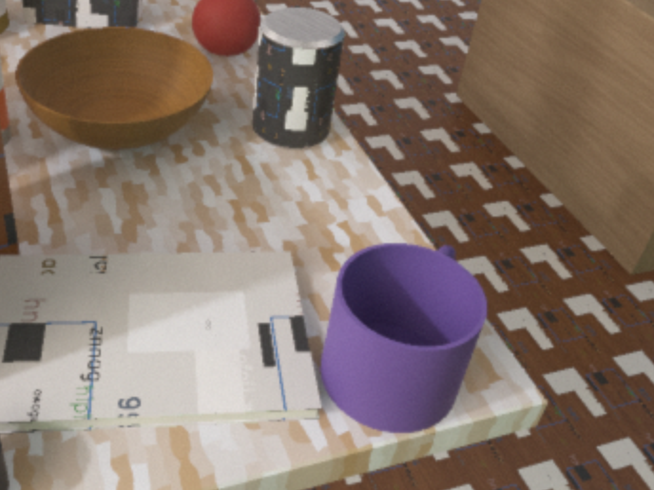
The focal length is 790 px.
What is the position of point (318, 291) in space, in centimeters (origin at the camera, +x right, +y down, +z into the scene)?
(-0.7, 3.4, 59.0)

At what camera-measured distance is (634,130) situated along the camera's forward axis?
5.285 feet

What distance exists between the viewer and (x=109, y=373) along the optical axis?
0.494 m

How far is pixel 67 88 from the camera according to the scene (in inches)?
28.58

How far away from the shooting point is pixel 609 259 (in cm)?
172.8

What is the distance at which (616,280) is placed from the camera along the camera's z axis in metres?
1.679

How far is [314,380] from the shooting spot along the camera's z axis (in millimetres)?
512

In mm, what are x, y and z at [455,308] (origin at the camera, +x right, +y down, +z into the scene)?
(83, 41, 528)

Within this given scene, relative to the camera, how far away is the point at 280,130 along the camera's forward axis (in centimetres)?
70.7

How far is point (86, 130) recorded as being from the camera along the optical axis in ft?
2.056

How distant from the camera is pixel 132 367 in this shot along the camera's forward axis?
499 millimetres

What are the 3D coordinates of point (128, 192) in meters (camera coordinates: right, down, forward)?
(-0.166, -0.044, 0.647)
